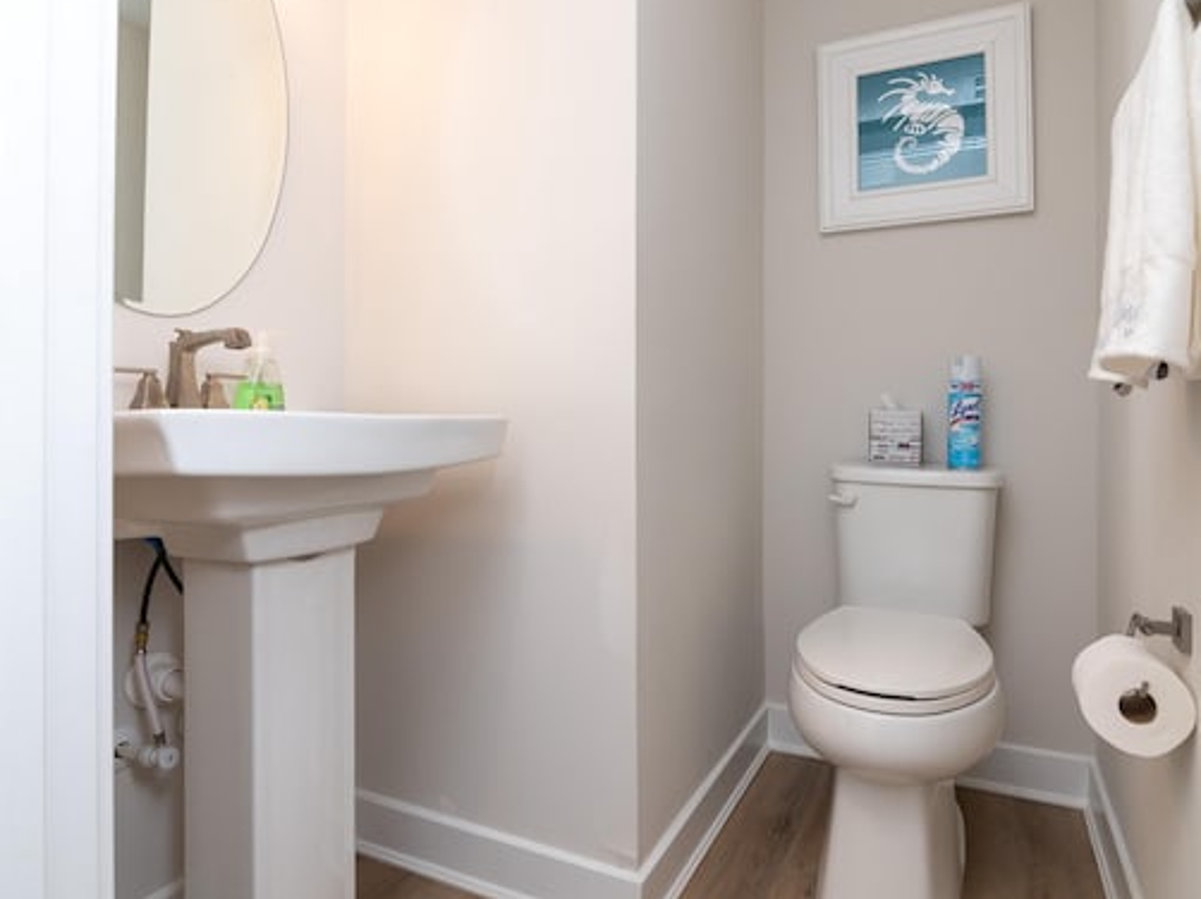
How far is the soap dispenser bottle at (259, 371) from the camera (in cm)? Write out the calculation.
Edge pixels: (262, 332), (262, 410)
Physical size ≈ 12.4 cm
Size in the image = 410 − 332 = 78 px
Focal length ≈ 700 px
Distance = focal length × physical size / size in the image = 700 × 12.4 / 78 = 111.3 cm
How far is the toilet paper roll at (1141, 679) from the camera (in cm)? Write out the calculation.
Edge pixels: (1075, 697), (1195, 698)
Physical size ≈ 14.8 cm
Size in the image = √((1195 − 1075)² + (698 − 697)²) = 120 px
Distance = focal length × physical size / size in the image = 700 × 14.8 / 120 = 86.3 cm
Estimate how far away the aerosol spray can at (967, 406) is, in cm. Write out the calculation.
Edge pixels: (965, 355), (965, 470)
Physical size ≈ 26.7 cm
Size in the image = 470 − 355 = 115 px
Distance = focal length × physical size / size in the image = 700 × 26.7 / 115 = 162.5 cm
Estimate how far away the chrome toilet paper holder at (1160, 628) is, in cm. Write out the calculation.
Edge pixels: (1130, 616), (1193, 638)
Physical size ≈ 8.4 cm
Size in the image = √((1193 − 1130)² + (638 − 616)²) = 67 px
Distance = focal length × physical size / size in the image = 700 × 8.4 / 67 = 87.8 cm
